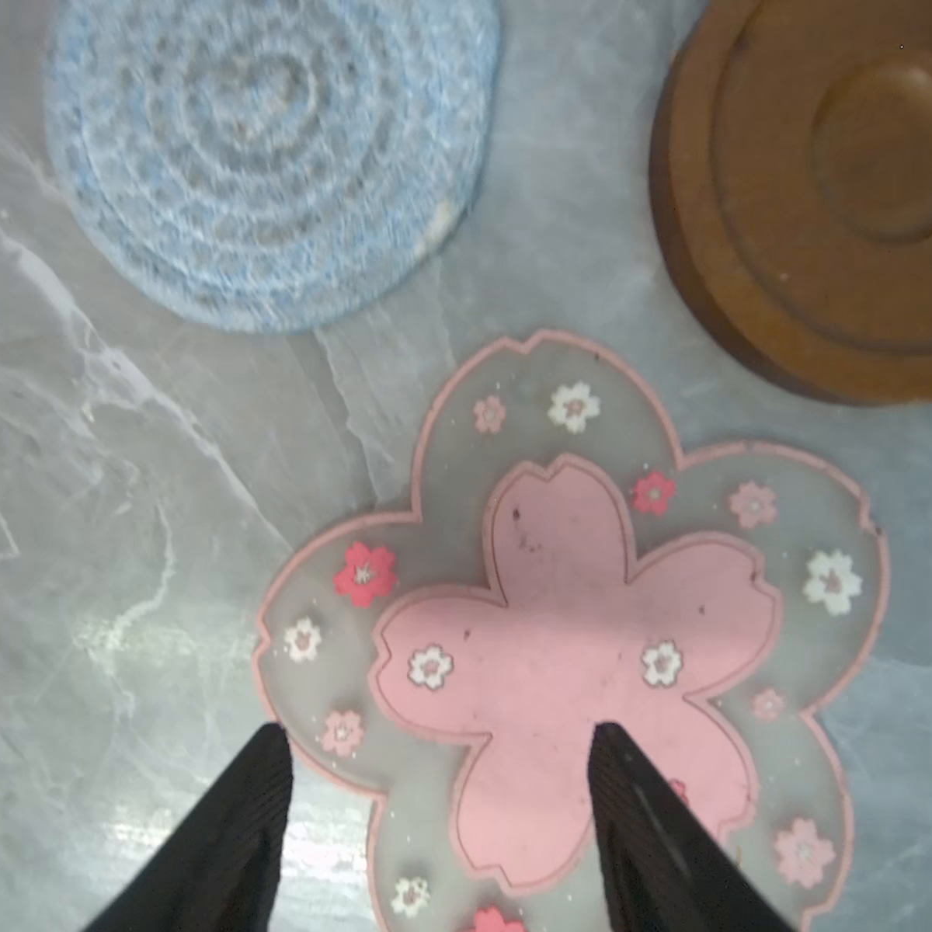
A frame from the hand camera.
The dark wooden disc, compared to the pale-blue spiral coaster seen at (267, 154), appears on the right side in the image.
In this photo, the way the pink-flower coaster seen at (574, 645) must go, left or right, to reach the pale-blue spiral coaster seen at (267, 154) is left.
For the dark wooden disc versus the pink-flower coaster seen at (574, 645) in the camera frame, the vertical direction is up.
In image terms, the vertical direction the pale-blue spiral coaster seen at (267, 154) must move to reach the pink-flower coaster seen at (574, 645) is down.
